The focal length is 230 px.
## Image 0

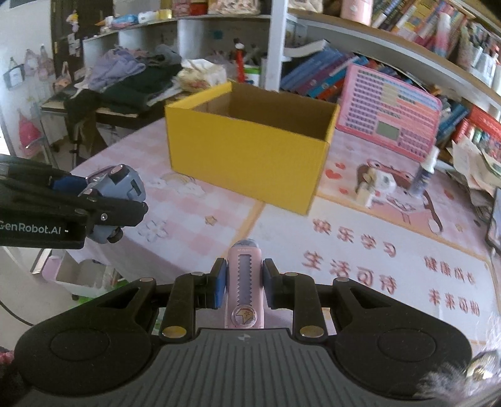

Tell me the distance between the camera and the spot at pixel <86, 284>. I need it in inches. 33.4in
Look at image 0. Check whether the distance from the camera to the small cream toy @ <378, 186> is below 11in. No
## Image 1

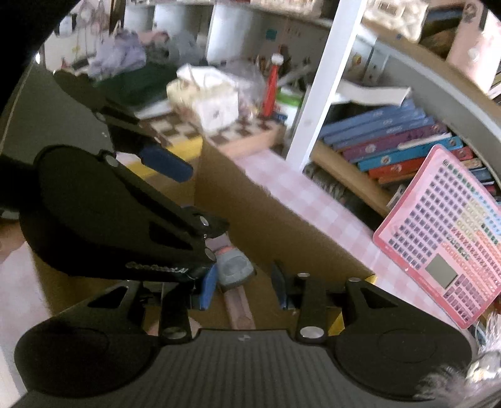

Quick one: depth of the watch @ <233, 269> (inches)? 9.2in
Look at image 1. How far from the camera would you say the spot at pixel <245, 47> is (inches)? 25.7in
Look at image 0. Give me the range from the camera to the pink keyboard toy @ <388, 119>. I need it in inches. 21.2in
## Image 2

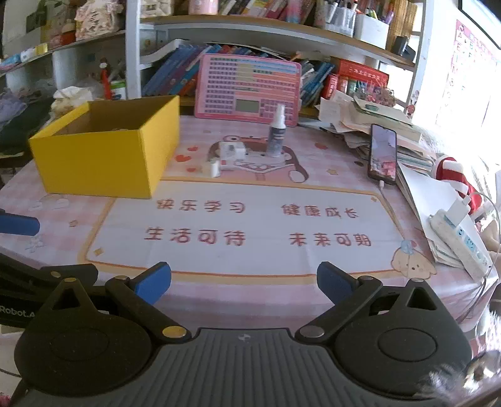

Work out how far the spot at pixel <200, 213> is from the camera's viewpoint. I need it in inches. 13.5in
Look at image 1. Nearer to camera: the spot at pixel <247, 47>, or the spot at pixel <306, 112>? The spot at pixel <306, 112>
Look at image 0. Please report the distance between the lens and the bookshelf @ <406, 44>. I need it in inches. 15.9in
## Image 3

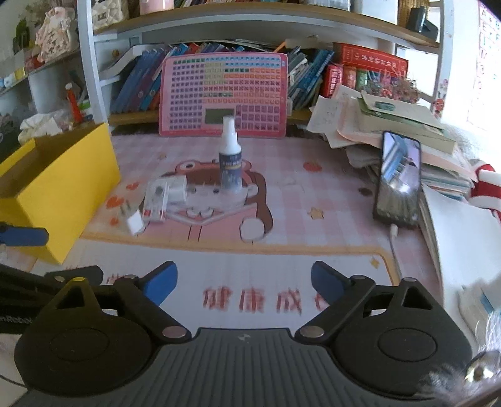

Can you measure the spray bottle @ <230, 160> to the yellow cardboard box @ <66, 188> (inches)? 9.5in
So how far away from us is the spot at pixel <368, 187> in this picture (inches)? 14.8in
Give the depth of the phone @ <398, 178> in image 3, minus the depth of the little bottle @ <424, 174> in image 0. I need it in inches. -2.3in
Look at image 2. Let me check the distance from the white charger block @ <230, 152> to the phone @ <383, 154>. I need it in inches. 14.2in
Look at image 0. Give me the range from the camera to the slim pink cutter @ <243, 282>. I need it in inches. 5.1in
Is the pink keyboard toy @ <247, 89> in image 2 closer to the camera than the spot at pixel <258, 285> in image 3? No
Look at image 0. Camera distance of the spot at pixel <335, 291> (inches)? 3.2in
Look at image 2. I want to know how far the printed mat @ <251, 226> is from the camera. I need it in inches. 13.1in
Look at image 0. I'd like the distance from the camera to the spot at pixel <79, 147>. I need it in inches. 43.0in
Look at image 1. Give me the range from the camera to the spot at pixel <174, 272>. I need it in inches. 3.3in
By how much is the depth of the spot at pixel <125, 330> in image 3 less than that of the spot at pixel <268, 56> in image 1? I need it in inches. 24.8in
